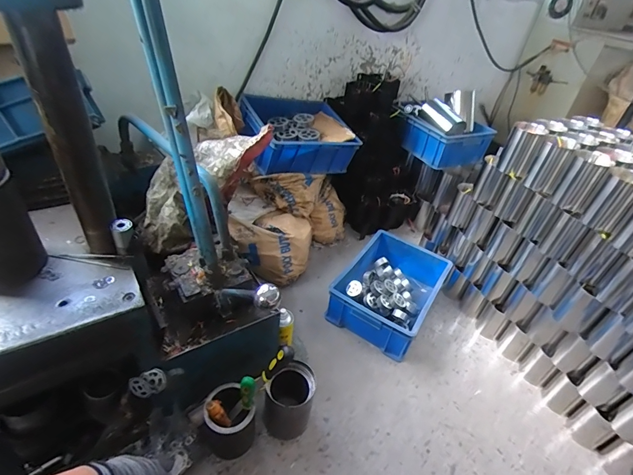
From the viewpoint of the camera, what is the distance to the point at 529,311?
1.07m

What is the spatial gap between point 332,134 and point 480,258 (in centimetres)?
67.5

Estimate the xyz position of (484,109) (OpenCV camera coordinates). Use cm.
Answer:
(98.5, -75.1, 212.0)

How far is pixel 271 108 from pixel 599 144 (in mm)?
1021

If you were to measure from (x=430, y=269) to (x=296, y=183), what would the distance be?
0.59m

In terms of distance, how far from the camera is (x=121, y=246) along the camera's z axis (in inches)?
27.68

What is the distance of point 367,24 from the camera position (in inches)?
54.26

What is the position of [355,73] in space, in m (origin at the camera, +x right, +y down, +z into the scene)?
(0.165, -0.693, 1.525)

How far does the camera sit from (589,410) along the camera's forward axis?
948mm

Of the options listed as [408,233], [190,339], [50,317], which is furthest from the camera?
[408,233]

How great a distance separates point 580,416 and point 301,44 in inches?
57.43

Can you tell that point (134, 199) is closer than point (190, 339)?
No

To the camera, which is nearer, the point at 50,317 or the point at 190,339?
the point at 50,317

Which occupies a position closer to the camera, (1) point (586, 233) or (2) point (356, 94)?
(1) point (586, 233)

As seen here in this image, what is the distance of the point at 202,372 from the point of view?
837mm

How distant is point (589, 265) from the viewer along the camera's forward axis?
894 millimetres

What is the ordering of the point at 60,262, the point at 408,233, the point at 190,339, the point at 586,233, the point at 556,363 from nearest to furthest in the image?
1. the point at 60,262
2. the point at 190,339
3. the point at 586,233
4. the point at 556,363
5. the point at 408,233

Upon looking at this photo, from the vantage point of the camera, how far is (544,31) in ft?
6.33

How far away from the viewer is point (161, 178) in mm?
928

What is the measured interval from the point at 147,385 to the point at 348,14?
1.37m

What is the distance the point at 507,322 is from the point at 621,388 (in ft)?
1.06

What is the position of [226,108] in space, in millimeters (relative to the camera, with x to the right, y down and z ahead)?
(-285, -408, 1138)

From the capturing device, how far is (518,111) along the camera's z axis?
6.818ft
